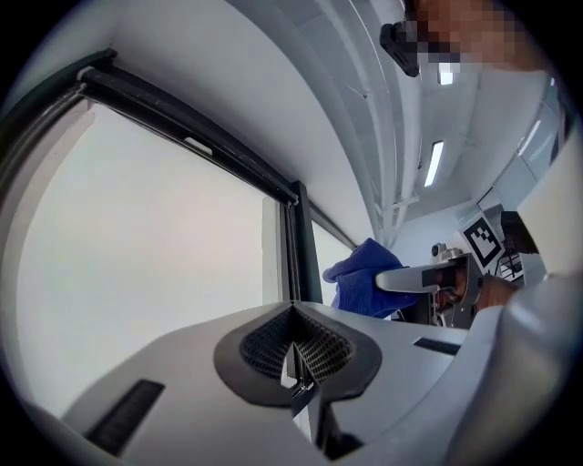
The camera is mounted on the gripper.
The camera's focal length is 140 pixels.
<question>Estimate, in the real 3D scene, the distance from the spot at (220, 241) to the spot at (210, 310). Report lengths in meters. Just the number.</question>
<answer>0.193</answer>
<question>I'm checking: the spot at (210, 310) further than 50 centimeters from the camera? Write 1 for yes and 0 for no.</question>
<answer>0</answer>
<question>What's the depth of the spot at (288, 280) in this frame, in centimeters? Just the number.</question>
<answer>48.3</answer>
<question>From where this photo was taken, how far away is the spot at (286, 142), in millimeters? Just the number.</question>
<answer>457</answer>
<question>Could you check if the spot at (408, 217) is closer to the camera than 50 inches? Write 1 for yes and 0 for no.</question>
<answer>0</answer>
